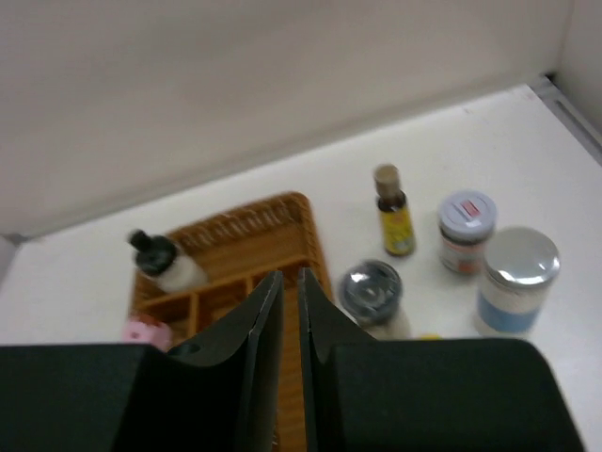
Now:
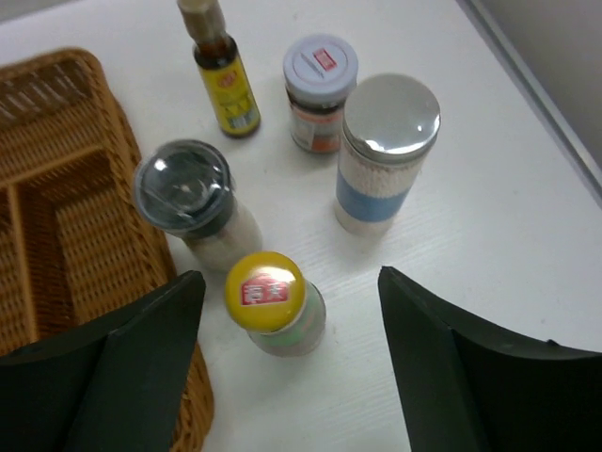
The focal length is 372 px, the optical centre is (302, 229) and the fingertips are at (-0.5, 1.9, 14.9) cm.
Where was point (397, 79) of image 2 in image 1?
[526, 232]
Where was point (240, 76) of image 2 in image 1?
[406, 218]
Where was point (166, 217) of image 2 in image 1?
[358, 308]
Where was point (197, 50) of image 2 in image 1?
[380, 201]
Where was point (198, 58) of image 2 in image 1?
[380, 205]
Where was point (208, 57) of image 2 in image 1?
[386, 205]
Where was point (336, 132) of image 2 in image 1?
[477, 259]
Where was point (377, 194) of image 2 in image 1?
[511, 311]
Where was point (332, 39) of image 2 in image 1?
[477, 194]
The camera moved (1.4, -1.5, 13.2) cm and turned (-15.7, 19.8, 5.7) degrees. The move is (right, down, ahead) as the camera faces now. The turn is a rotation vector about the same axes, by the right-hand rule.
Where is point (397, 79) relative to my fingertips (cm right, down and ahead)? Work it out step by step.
In image 1: (526, 232)
Lens distortion: small
Corrected for the turn = (526, 232) rotated by (15.7, -19.8, -5.7) degrees = (375, 119)
Shift in y = 119 - 79 = 40 px
Pixels from centre = 119 - 229 = -110 px
Depth = (focal length · move down - pixels from centre · move ahead) / shift = (372 · (-1.5) - (-110) · 13.2) / 40 = (-558 - (-1452)) / 40 = 894 / 40 = 22.4 cm
Right of the camera = (x - centre x) · depth / focal length = (397 - 302) · 22.4 / 372 = 5.7 cm
Down from the camera = (y - centre y) · depth / focal length = (79 - 229) · 22.4 / 372 = -9.0 cm
Offset = (right, down, depth) - fingertips = (5.7, -9.0, 22.4) - (-0.5, 1.9, 14.9) = (6.2, -10.9, 7.5) cm
Between the fingers? no
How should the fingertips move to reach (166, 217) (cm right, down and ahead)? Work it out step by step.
In image 1: (358, 308)
Lens distortion: small
Corrected for the turn = (358, 308) rotated by (15.7, -19.8, -5.7) degrees = (230, 205)
Shift in x = 230 - 166 = 64 px
Pixels from centre = 230 - 302 = -72 px
Depth = (focal length · move right - pixels from centre · move ahead) / shift = (372 · 1.4 - (-72) · 13.2) / 64 = (520.8 - (-950.4)) / 64 = 1471.2 / 64 = 23.0 cm
Right of the camera = (x - centre x) · depth / focal length = (166 - 302) · 23.0 / 372 = -8.4 cm
Down from the camera = (y - centre y) · depth / focal length = (217 - 229) · 23.0 / 372 = -0.7 cm
Offset = (right, down, depth) - fingertips = (-8.4, -0.7, 23.0) - (-0.5, 1.9, 14.9) = (-7.9, -2.6, 8.1) cm
Between the fingers? no
